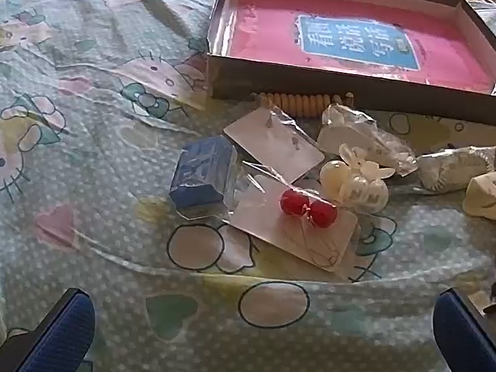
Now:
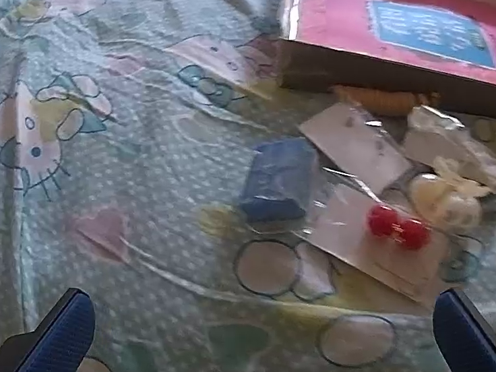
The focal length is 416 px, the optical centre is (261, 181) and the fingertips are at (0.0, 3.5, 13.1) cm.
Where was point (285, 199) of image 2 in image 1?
[204, 185]
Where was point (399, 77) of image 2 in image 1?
[316, 81]
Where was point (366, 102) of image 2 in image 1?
[286, 106]
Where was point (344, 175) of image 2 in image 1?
[261, 167]
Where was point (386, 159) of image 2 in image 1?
[301, 152]
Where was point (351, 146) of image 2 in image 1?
[269, 143]
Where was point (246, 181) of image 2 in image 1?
[174, 175]
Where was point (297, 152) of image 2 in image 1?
[216, 148]
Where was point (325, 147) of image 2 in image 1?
[245, 144]
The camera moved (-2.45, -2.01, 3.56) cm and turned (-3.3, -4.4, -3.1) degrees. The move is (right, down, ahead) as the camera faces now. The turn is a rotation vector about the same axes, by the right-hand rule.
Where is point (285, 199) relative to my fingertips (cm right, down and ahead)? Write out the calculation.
Match in image 1: (204, 185)
Lens distortion: small
Corrected for the turn = (204, 185) rotated by (3.3, 4.4, 3.1) degrees = (237, 159)
Shift in x = 237 - 285 = -48 px
Pixels from centre = 237 - 261 = -24 px
Depth = (focal length × move right - pixels from centre × move ahead) / shift = (416 × (-2.45) - (-24) × 3.56) / (-48) = (-1019.2 - (-85.44)) / (-48) = -933.76 / (-48) = 19.5 cm
Right of the camera = (x - centre x) × depth / focal length = (285 - 261) × 19.5 / 416 = 1.1 cm
Down from the camera = (y - centre y) × depth / focal length = (199 - 181) × 19.5 / 416 = 0.8 cm
Offset = (right, down, depth) - fingertips = (1.1, 0.8, 19.5) - (0.0, 3.5, 13.1) = (1.1, -2.7, 6.4) cm
Is that point where the fingertips would close? no
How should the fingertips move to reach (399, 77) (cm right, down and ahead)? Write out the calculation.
Match in image 1: (316, 81)
Lens distortion: too large to triangulate
Depth ≈ 26.4 cm
Right of the camera ≈ 9.3 cm
Down from the camera ≈ -7.1 cm
Offset = (right, down, depth) - fingertips = (9.3, -7.1, 26.4) - (0.0, 3.5, 13.1) = (9.3, -10.6, 13.3) cm
Is that point where the fingertips would close? no
